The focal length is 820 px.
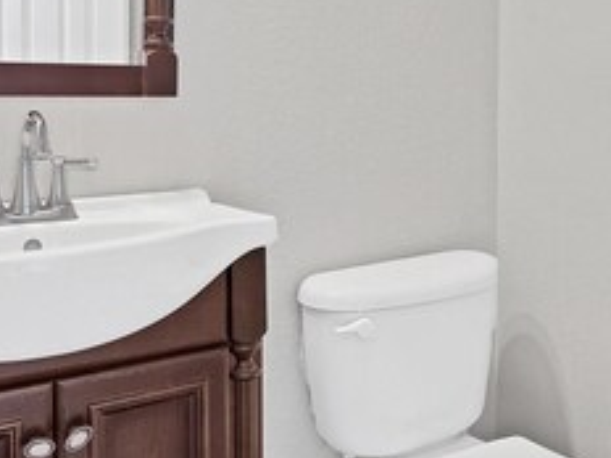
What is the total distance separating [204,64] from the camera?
167 cm

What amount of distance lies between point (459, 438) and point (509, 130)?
2.44 feet

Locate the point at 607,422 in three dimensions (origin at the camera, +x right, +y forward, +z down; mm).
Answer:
(670, 1825, 421)

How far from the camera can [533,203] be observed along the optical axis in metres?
1.97

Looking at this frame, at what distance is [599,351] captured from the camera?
5.99 ft

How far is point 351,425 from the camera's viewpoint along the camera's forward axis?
1.73 meters

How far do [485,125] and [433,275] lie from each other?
0.50m

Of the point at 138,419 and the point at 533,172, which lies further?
the point at 533,172

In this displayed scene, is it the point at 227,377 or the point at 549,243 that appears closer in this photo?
the point at 227,377

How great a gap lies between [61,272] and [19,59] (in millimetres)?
524

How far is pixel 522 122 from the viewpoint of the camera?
1981 mm

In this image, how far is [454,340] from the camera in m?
1.77

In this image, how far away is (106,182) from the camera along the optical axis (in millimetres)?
1627

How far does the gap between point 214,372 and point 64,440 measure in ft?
0.82

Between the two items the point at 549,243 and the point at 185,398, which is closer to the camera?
the point at 185,398

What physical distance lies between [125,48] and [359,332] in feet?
2.38

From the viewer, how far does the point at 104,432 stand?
1371 mm

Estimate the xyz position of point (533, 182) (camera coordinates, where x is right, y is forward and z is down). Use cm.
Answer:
(56, 197, -11)

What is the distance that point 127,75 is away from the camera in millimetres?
1611

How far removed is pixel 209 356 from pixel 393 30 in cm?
88

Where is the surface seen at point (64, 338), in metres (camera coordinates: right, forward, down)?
(-0.34, 1.25, 0.15)
